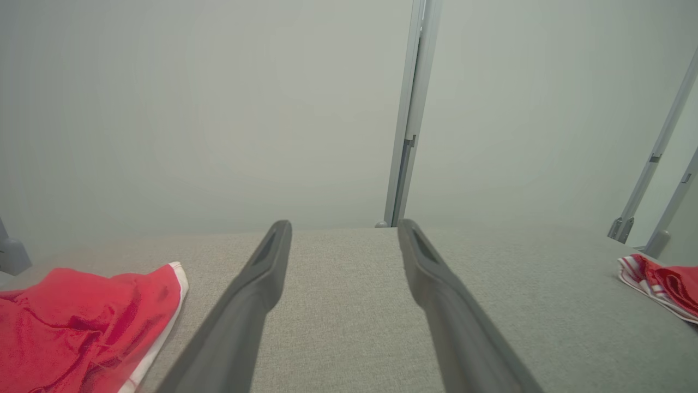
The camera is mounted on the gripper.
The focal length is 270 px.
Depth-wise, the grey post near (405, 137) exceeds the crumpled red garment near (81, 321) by 542 mm.
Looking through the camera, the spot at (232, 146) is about 642 mm away.
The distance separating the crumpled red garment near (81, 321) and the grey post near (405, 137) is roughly 715 mm.
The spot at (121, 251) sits 383 mm from the camera.
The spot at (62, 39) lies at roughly 482 mm from the camera.
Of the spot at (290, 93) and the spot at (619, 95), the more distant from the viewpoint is the spot at (619, 95).
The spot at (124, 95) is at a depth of 547 mm.
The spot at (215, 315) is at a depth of 64 mm.
